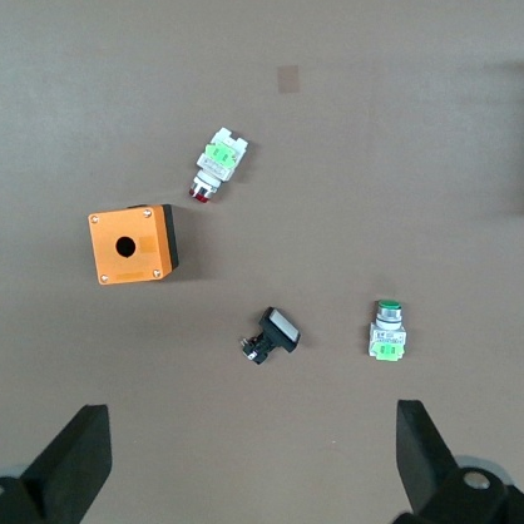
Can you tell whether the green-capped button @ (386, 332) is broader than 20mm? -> Yep
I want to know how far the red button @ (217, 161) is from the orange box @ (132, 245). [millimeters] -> Somewhere around 129mm.
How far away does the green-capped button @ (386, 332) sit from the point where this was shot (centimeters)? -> Approximately 55cm.
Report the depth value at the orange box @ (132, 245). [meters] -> 0.52m.
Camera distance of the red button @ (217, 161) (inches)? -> The red button @ (217, 161) sits about 21in away.
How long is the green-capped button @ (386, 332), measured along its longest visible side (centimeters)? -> I'd guess 7cm.
